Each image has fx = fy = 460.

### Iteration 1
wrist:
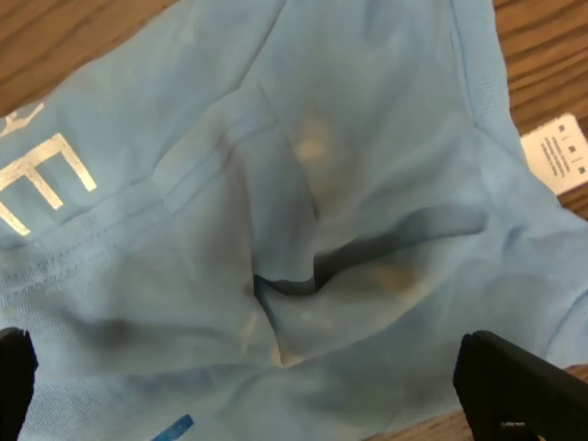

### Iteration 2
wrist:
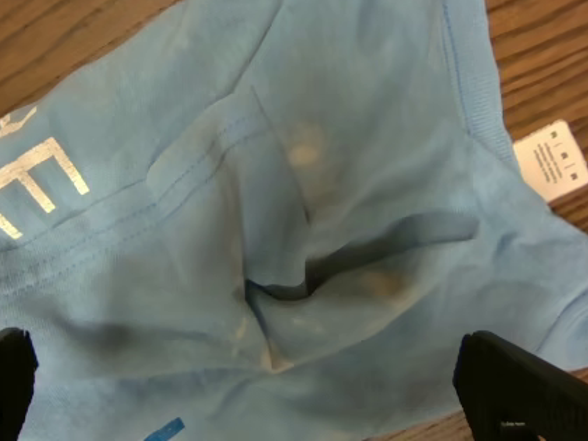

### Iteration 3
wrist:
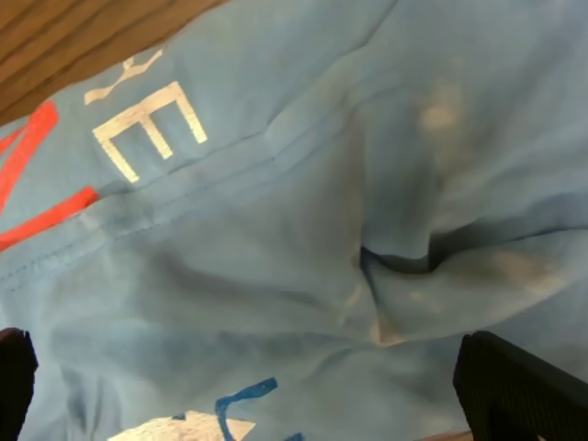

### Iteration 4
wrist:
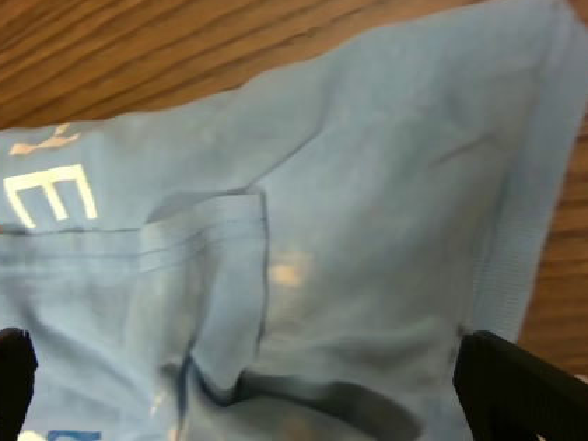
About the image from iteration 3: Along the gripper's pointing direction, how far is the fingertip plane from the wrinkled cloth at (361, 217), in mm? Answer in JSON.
{"estimate_mm": 58}
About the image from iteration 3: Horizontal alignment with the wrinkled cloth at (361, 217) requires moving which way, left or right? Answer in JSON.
{"estimate": "right"}
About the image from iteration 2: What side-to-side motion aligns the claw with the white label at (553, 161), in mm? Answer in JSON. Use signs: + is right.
{"right_mm": 116}
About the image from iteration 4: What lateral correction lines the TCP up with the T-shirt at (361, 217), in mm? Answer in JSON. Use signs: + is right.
{"right_mm": 37}
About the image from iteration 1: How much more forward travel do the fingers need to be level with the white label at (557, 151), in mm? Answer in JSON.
{"estimate_mm": 88}
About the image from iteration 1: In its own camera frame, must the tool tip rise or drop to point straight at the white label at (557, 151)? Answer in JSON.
{"estimate": "up"}
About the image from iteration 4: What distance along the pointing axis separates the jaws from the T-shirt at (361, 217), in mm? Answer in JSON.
{"estimate_mm": 57}
